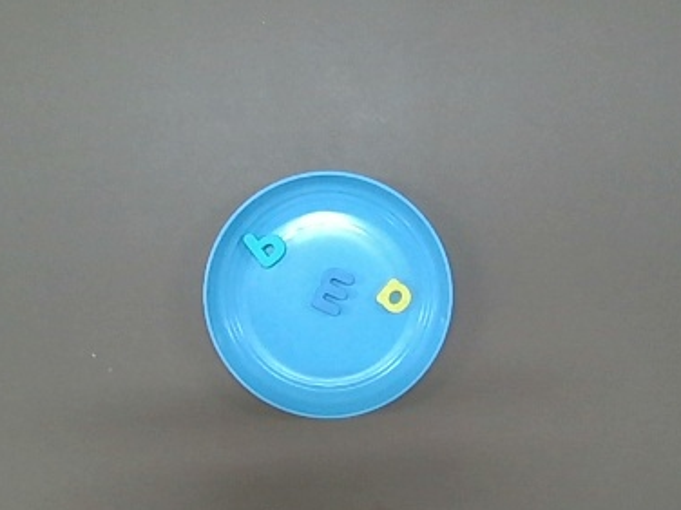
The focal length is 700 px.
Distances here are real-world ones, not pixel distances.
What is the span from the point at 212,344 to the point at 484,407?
0.24 meters

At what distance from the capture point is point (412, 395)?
0.59 metres

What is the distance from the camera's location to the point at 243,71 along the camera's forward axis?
575mm

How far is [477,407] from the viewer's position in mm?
588

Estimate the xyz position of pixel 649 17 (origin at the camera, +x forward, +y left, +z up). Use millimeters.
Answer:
(582, -247, 190)

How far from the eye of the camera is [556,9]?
0.58 metres

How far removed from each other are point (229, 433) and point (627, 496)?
1.149ft

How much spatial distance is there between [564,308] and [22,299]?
45.1cm

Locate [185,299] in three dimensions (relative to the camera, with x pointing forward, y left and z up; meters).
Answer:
(0.579, 0.128, -0.037)

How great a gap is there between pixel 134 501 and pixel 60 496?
0.06 meters

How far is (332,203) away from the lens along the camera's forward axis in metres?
0.57

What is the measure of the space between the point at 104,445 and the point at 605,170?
478 mm

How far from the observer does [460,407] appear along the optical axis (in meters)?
0.59

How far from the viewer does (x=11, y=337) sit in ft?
1.89

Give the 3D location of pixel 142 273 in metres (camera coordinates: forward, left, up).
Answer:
(0.578, 0.164, -0.016)

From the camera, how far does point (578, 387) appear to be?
1.936ft

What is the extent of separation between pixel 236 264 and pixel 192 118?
0.12m

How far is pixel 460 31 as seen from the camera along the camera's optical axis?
579mm
